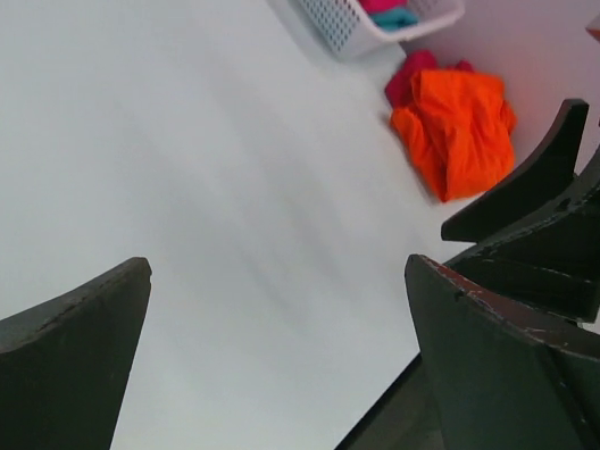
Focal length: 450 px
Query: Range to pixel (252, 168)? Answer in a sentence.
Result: The range from the camera to pixel (252, 168) is 0.539 m.
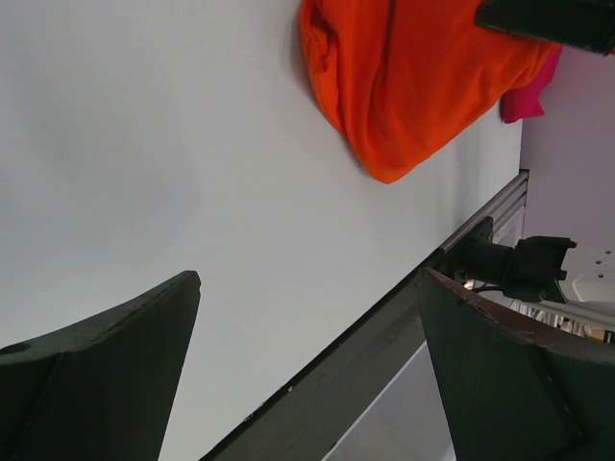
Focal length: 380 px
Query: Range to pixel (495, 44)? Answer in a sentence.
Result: The range from the camera to pixel (495, 44) is 0.266 m.
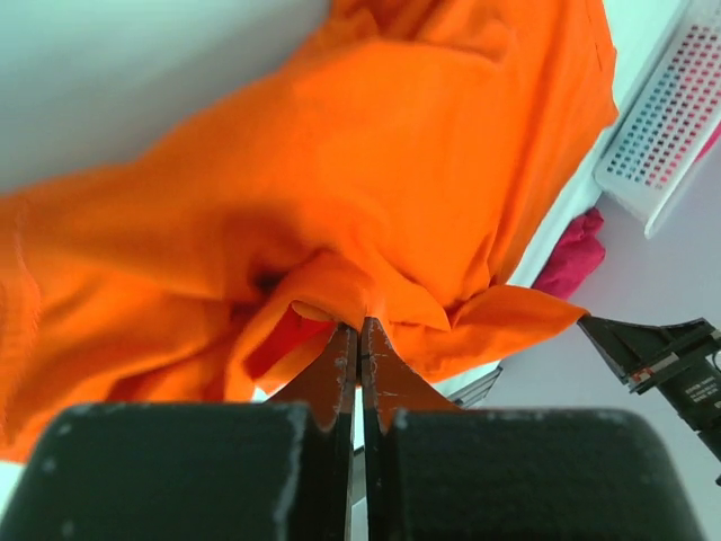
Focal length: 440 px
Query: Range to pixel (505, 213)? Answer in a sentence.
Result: The range from the camera to pixel (505, 213) is 0.422 m.
